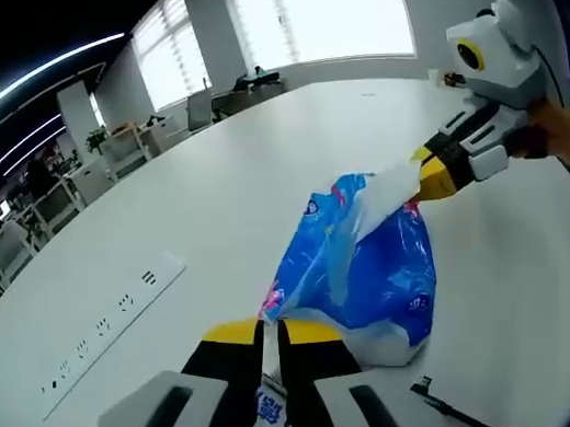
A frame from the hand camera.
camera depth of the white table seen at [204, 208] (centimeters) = 34.0
